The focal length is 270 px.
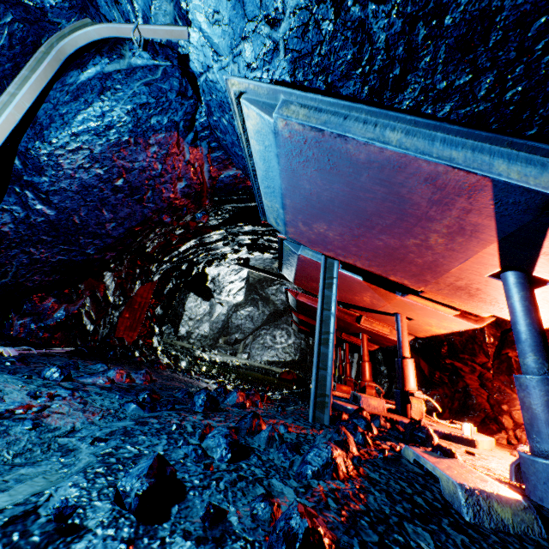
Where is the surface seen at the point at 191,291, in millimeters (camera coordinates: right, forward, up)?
(-4646, 15406, -939)

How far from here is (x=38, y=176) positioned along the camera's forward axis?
3236 millimetres

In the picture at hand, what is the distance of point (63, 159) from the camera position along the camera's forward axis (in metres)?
3.17

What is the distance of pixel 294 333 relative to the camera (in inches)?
723

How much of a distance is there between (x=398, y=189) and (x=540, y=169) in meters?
0.65

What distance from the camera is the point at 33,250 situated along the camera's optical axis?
3.78 metres

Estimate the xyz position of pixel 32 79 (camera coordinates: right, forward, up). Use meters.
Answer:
(-2.46, 2.79, 1.98)

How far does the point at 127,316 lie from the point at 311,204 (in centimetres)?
653

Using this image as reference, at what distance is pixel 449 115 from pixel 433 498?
198cm

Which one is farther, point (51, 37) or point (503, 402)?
point (503, 402)

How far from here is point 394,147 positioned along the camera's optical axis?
1.46 metres

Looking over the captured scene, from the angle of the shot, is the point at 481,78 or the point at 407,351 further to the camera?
the point at 407,351

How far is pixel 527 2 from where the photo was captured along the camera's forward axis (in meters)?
1.01

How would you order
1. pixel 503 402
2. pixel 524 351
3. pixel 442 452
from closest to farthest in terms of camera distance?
pixel 524 351 < pixel 442 452 < pixel 503 402

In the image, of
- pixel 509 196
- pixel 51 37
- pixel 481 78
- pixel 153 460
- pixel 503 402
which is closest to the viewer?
pixel 153 460

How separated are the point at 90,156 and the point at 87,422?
2933mm

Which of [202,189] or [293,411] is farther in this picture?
[202,189]

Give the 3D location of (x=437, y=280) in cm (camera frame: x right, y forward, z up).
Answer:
(150, 251, -6)

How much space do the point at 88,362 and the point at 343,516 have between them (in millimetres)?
4158

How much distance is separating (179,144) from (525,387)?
4.16 meters

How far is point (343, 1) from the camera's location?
126 cm

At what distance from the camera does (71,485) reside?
3.57 feet

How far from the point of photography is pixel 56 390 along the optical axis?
205cm
